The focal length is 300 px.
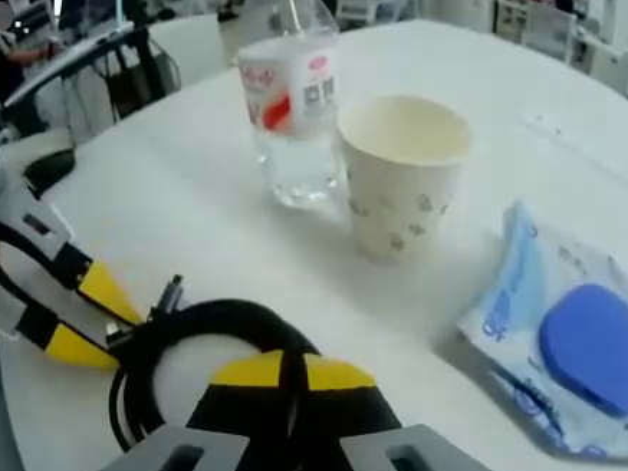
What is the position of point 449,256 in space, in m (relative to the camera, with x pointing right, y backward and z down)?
(0.086, -0.182, 0.014)

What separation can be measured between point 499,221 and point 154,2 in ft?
16.565

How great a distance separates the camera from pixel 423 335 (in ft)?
0.491

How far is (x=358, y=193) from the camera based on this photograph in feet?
0.503

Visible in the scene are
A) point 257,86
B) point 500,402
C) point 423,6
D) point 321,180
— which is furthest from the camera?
point 423,6

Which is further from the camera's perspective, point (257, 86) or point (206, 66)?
point (206, 66)

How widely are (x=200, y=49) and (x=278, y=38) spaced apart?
74.06 inches

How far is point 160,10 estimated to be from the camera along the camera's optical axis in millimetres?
3162

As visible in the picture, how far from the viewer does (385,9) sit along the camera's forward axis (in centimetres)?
218.1

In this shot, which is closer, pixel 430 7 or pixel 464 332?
pixel 464 332

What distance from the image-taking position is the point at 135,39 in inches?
17.66

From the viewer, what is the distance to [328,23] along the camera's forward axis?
0.141 m

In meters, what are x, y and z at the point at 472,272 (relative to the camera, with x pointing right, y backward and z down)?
(0.099, -0.172, 0.023)

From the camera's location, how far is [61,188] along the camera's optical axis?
0.283 meters

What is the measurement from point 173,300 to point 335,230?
113mm

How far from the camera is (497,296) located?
136 millimetres

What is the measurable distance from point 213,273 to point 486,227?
19.0cm

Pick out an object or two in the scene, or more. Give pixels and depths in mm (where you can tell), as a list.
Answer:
- blue packet (582, 348)
- white tabletop (572, 99)
- paper cup (403, 175): 127 mm
- water bottle (289, 71)
